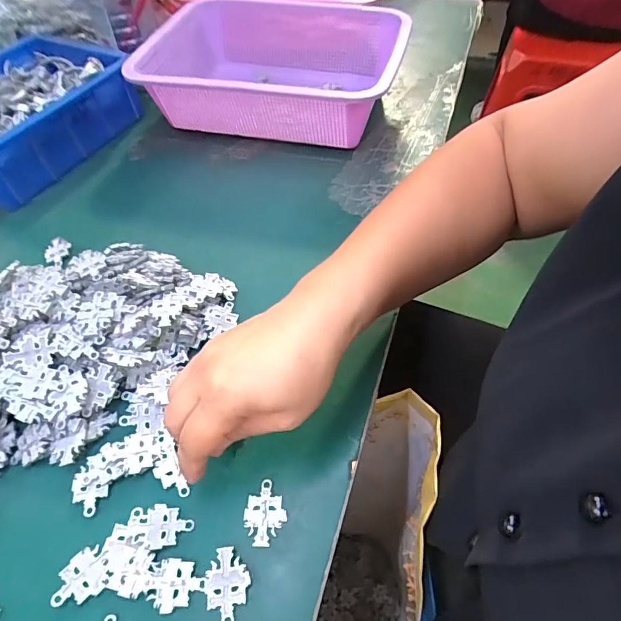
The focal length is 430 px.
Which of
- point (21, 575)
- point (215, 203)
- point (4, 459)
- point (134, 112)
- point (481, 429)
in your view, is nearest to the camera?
point (481, 429)

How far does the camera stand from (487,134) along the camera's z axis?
30.5cm

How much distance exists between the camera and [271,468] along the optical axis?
11.32 inches

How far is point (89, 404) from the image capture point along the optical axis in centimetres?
30.7

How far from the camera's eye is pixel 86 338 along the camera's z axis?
0.311 meters

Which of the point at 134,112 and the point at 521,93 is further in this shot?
the point at 521,93

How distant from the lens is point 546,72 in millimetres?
1222

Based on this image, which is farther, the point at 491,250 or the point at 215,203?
the point at 215,203

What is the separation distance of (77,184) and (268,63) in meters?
0.309

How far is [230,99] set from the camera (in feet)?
1.502

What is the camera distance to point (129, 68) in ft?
1.521

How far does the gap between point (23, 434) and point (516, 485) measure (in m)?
0.314

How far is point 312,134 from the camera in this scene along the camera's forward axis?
1.589ft

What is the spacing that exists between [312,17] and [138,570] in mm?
625

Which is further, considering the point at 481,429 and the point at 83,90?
the point at 83,90

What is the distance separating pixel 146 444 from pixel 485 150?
31.0cm

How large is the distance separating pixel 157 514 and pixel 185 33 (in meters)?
0.546

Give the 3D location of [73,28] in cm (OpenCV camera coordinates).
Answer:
(-31.2, -37.1, 56.8)

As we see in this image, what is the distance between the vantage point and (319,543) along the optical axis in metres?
0.261

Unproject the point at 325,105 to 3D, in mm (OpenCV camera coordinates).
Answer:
(16, -207, 434)

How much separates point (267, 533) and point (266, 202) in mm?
310

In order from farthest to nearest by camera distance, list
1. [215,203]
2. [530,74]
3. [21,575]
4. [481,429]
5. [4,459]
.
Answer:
[530,74], [215,203], [4,459], [21,575], [481,429]

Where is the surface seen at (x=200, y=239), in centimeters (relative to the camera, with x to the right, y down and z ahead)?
(-10.8, -7.0, 42.1)
